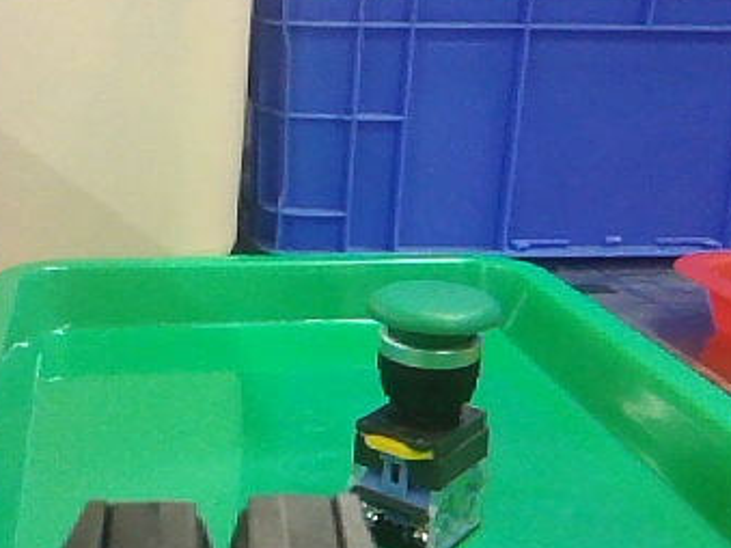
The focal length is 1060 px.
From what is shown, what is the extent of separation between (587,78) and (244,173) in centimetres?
19.7

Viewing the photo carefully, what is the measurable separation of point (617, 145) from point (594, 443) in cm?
27.6

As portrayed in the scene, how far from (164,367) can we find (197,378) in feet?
0.056

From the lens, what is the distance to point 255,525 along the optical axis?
9.8 centimetres

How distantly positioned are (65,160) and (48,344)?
0.111 meters

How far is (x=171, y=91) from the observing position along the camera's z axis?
1.738 feet

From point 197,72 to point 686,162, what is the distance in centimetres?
28.9

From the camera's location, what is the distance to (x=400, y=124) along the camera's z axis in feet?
1.952

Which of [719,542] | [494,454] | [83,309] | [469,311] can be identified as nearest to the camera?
[469,311]

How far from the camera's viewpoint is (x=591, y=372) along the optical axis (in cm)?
42.8

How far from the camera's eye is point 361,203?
0.602 m

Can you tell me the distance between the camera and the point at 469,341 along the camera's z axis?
0.986 feet

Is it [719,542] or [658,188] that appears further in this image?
[658,188]

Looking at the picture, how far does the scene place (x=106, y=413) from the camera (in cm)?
39.8

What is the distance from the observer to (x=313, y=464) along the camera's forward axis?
369mm

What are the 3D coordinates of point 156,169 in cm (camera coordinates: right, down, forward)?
(-10.6, -5.4, 54.0)

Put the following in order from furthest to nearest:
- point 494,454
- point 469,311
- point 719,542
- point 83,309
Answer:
1. point 83,309
2. point 494,454
3. point 719,542
4. point 469,311

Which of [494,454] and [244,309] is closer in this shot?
[494,454]

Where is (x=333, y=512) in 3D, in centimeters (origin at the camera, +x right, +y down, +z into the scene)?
(-0.3, 2.3, 10.4)

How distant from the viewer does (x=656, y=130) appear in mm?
634

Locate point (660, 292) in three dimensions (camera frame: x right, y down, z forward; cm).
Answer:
(15.5, 1.0, 60.0)

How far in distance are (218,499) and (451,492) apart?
0.079 m

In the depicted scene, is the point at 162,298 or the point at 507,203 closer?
the point at 162,298
